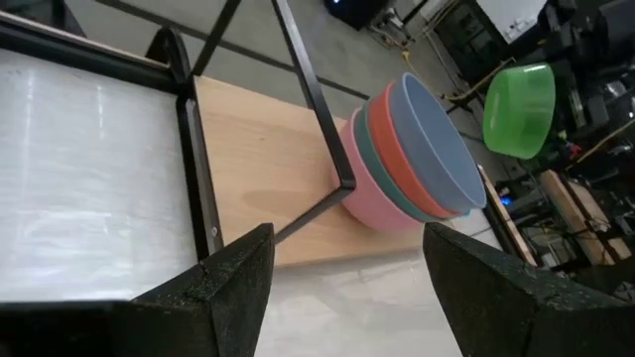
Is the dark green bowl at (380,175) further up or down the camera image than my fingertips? up
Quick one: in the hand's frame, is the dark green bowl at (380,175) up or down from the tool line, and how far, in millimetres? down 37
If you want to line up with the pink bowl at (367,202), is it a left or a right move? right
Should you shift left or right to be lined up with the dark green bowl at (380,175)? right
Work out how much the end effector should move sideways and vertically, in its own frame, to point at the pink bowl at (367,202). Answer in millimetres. right 34, down 69
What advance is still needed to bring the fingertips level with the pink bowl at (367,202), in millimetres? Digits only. 186
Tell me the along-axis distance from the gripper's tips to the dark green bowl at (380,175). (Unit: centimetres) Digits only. 17
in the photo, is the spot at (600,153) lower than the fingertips no
